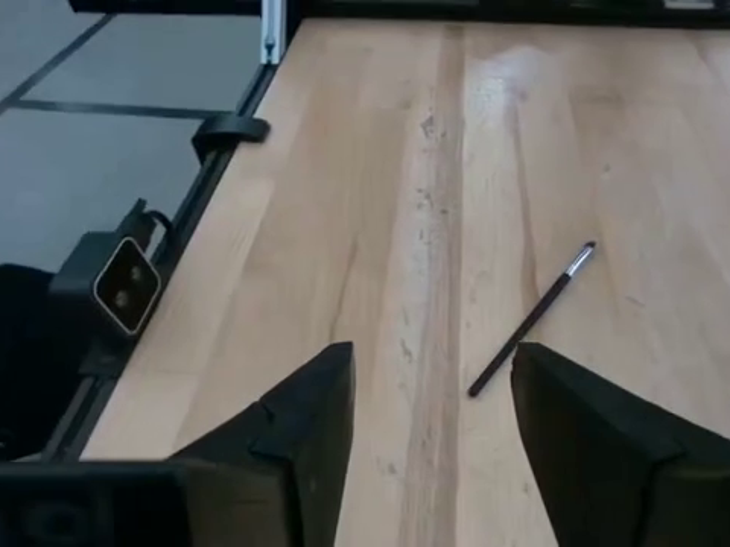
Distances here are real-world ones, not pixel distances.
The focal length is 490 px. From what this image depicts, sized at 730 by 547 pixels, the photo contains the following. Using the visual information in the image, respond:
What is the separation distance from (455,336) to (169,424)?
0.158 m

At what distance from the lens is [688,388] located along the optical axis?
0.248 m

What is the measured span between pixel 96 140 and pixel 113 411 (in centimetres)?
200.5

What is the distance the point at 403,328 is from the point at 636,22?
0.469 meters

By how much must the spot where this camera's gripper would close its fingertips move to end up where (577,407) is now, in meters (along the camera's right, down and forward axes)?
(0.018, 0.002, -0.035)

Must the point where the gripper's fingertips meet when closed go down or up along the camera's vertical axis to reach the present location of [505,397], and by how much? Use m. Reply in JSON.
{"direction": "down", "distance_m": 0.045}

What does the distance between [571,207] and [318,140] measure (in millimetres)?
206

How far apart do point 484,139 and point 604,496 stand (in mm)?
366

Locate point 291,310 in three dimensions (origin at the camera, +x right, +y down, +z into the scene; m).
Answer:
(-0.044, 0.022, 0.294)

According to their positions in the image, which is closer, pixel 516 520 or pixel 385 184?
pixel 516 520

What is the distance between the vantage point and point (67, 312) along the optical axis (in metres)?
0.255

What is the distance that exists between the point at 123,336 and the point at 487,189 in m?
0.257

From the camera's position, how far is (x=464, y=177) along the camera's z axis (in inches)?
14.49

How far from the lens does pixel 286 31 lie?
52.0cm

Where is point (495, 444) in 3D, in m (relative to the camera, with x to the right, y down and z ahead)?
(0.063, 0.083, 0.236)

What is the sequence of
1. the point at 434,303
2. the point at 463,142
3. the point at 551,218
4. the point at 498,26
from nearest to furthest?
the point at 434,303 < the point at 551,218 < the point at 463,142 < the point at 498,26

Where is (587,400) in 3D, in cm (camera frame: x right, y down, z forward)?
(3.4, 1.9, 7.3)

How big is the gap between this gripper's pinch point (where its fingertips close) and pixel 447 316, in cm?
18.1

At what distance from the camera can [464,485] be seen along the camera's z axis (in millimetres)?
224

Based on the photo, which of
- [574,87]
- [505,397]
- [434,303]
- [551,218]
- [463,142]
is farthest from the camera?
[574,87]

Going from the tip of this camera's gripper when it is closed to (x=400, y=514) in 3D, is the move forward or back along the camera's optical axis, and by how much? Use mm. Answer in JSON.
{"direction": "forward", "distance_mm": 109}

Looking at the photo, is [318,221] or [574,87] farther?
[574,87]

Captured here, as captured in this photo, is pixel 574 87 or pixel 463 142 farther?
pixel 574 87

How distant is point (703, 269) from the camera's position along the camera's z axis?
11.75 inches

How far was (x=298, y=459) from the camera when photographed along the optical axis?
0.062 meters

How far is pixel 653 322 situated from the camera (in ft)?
0.902

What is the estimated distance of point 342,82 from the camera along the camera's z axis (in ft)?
1.532
